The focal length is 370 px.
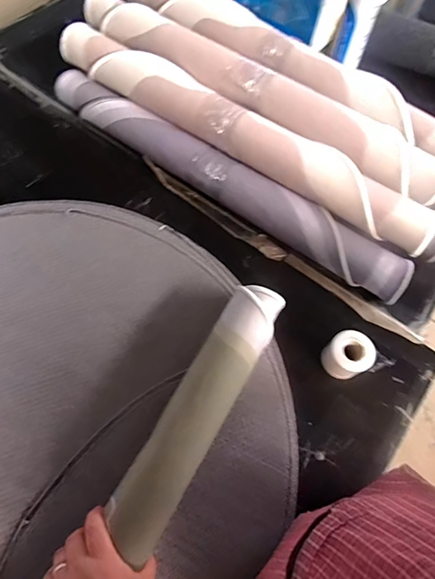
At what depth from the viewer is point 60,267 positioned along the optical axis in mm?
643

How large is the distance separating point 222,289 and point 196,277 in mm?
51

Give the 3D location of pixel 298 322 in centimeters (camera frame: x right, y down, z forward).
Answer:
(13.9, 5.7, 63.2)

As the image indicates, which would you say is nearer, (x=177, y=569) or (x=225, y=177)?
(x=177, y=569)

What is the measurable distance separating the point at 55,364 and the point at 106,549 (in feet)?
0.885

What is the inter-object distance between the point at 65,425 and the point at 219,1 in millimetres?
862

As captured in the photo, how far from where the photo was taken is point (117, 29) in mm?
774

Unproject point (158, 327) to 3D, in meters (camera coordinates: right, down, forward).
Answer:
(-0.096, 0.062, 0.600)

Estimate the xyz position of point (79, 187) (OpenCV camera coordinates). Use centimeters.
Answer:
(-28.1, -20.9, 75.3)

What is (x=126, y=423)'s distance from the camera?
0.527m

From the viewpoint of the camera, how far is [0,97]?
0.839 meters

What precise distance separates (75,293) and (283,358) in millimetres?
367

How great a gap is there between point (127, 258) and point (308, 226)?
0.320 metres

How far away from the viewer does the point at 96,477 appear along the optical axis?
19.20 inches

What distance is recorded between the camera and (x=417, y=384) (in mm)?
595

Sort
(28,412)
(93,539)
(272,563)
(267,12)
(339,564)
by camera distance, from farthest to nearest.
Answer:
(267,12)
(28,412)
(93,539)
(272,563)
(339,564)

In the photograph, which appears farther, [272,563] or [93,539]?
[93,539]

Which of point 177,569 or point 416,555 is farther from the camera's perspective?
point 177,569

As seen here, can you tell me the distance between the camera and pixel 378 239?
24.74 inches

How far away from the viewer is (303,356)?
0.605 m

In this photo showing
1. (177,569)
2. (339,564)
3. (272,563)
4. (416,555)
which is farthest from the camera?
(177,569)

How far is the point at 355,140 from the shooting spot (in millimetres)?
630

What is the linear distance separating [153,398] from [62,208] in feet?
1.333
